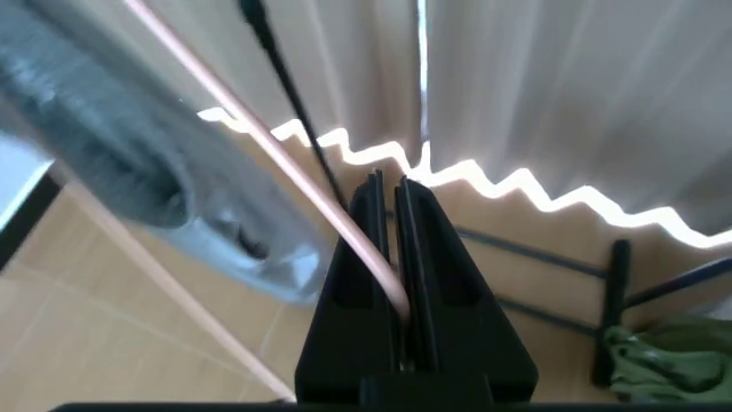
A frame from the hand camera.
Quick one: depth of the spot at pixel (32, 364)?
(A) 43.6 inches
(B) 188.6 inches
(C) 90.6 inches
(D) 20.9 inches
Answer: A
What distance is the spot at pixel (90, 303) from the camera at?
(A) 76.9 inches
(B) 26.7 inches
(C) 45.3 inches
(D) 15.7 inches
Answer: C
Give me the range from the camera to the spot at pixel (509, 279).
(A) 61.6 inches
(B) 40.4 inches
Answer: B
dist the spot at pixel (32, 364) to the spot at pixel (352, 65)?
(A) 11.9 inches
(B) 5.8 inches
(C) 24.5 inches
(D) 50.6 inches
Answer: D
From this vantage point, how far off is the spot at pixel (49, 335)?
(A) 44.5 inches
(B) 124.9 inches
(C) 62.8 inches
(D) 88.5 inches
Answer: A
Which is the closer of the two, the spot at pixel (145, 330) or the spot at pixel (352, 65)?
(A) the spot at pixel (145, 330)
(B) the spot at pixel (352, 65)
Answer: B
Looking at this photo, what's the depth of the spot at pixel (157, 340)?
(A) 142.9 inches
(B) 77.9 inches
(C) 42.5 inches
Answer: C
